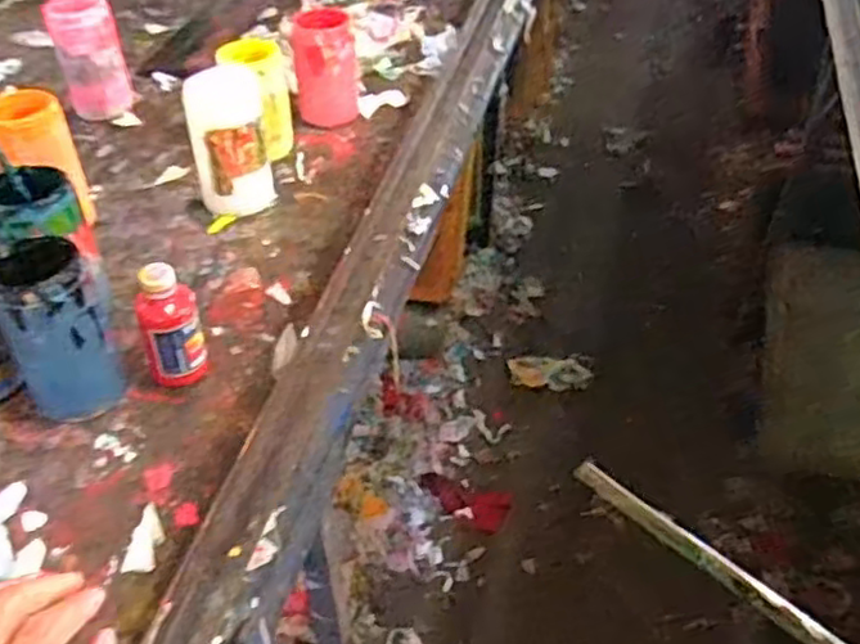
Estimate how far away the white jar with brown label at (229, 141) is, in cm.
105.0
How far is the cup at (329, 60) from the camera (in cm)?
121.6
